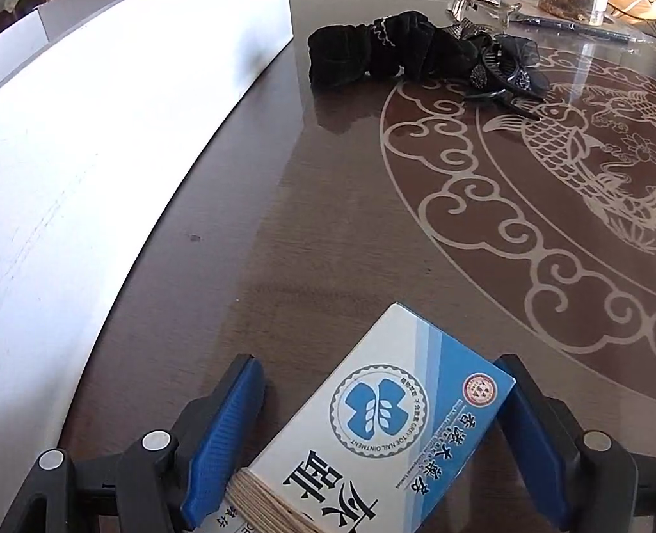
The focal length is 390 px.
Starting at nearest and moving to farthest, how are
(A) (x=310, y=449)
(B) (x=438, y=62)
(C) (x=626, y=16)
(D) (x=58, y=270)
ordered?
1. (A) (x=310, y=449)
2. (D) (x=58, y=270)
3. (B) (x=438, y=62)
4. (C) (x=626, y=16)

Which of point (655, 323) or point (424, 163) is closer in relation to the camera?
point (655, 323)

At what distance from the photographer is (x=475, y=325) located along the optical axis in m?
0.131

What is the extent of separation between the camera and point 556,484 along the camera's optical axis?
2.36 inches

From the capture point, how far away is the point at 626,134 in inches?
7.68

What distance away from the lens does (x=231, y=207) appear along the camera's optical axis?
180mm

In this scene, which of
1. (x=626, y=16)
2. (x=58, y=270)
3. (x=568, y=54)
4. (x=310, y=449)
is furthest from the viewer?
(x=626, y=16)

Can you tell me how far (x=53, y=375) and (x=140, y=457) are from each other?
0.076 m

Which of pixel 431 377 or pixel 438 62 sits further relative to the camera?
pixel 438 62

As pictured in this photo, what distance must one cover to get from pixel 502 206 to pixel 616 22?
44.1 cm

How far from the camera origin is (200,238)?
17.0 centimetres

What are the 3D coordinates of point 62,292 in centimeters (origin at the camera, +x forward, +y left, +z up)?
(12.0, 9.7, -1.0)

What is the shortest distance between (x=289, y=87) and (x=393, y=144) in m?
0.098

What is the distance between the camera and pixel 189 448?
75 millimetres

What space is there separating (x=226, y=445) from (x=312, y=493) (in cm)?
2.4

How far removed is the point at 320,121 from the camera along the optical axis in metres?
0.216

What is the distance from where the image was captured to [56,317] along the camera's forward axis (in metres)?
0.117

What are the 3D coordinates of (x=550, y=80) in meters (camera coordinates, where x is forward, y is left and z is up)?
(0.239, -0.164, 0.142)

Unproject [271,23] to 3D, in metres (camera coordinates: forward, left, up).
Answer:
(0.259, 0.048, 0.184)

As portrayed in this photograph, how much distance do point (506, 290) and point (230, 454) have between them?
111 millimetres

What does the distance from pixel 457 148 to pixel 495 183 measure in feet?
0.102

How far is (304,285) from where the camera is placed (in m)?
0.149

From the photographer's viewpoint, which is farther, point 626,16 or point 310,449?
point 626,16
